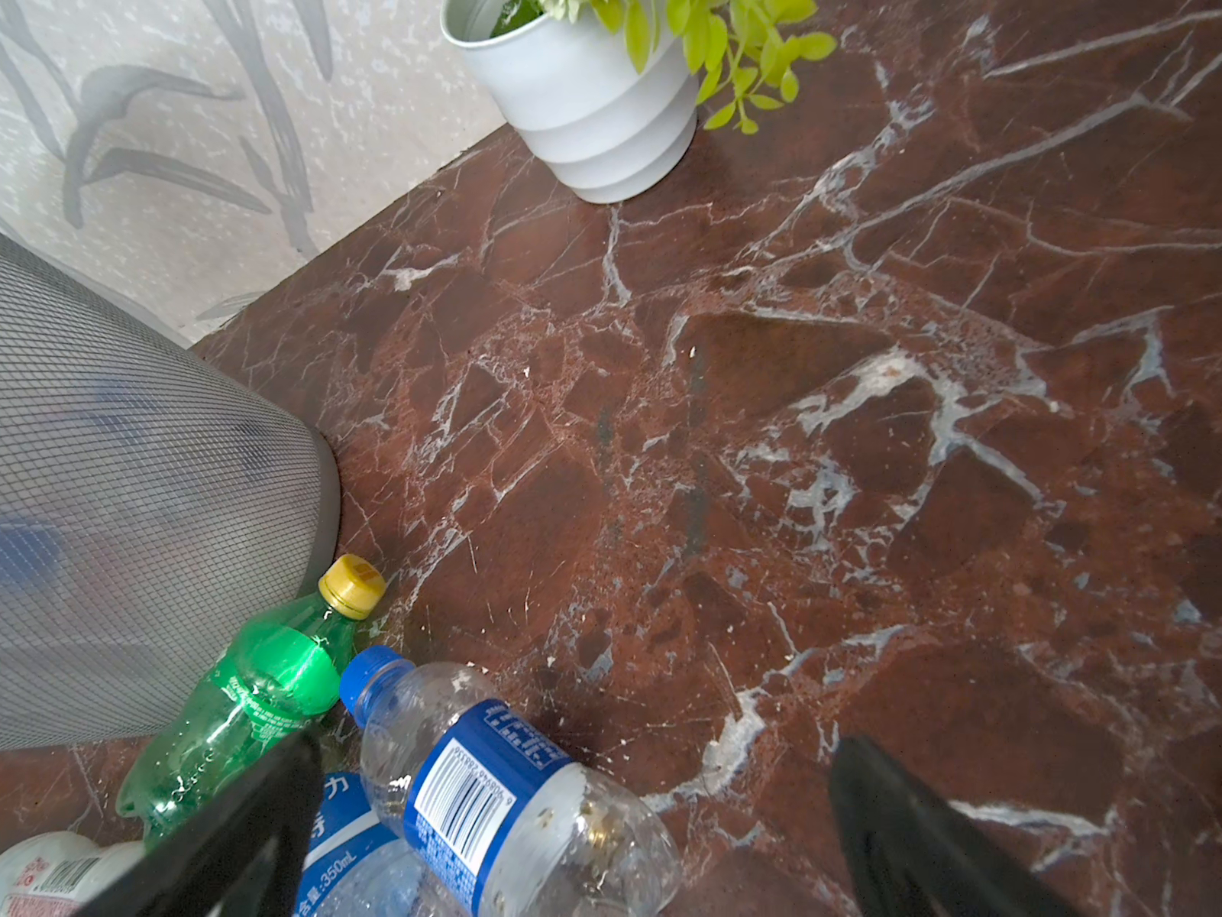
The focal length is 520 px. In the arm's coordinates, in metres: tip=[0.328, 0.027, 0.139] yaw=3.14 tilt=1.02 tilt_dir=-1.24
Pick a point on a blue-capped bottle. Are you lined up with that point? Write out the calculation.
Blue-capped bottle: at (528, 832)
Where the gripper would land, going straight down: (722, 746)
Offset right in the image ≈ -0.053 m
Offset up in the image ≈ -0.022 m
Image right, in the arm's axes = (cos(yaw), sin(yaw)) = (cos(3.14), sin(3.14)) = (-1.000, 0.002)
Image up, in the arm's axes = (-sin(yaw), cos(yaw)) = (-0.002, -1.000)
Move = offset right · image right + offset up · image up = -0.053 · (-1.000, 0.002) + (-0.022) · (-0.002, -1.000) = (0.053, 0.022) m
Target = tip + move = (0.328, 0.027) + (0.053, 0.022) = (0.381, 0.049) m
Length of the move = √(0.053² + 0.022²) = 0.057 m
Lined up (within 0.02 m)? 0.057 ≥ 0.02, so no
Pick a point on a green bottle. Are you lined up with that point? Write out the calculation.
Green bottle: at (269, 689)
Where the gripper would land, going straight down: (722, 746)
Offset right in the image ≈ -0.202 m
Offset up in the image ≈ 0.025 m
Image right, in the arm's axes = (cos(yaw), sin(yaw)) = (cos(3.14), sin(3.14)) = (-1.000, 0.002)
Image up, in the arm's axes = (-sin(yaw), cos(yaw)) = (-0.002, -1.000)
Move = offset right · image right + offset up · image up = -0.202 · (-1.000, 0.002) + 0.025 · (-0.002, -1.000) = (0.202, -0.025) m
Target = tip + move = (0.328, 0.027) + (0.202, -0.025) = (0.530, 0.002) m
Length of the move = √(0.202² + (-0.025)²) = 0.204 m
Lined up (within 0.02 m)? 0.204 ≥ 0.02, so no
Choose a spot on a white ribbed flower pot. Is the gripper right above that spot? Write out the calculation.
White ribbed flower pot: at (605, 119)
Where the gripper would land, going straight down: (722, 746)
Offset right in the image ≈ -0.006 m
Offset up in the image ≈ 0.274 m
Image right, in the arm's axes = (cos(yaw), sin(yaw)) = (cos(3.14), sin(3.14)) = (-1.000, 0.002)
Image up, in the arm's axes = (-sin(yaw), cos(yaw)) = (-0.002, -1.000)
Move = offset right · image right + offset up · image up = -0.006 · (-1.000, 0.002) + 0.274 · (-0.002, -1.000) = (0.005, -0.274) m
Target = tip + move = (0.328, 0.027) + (0.005, -0.274) = (0.333, -0.247) m
Length of the move = √(0.005² + (-0.274)²) = 0.274 m
Lined up (within 0.02 m)? 0.274 ≥ 0.02, so no
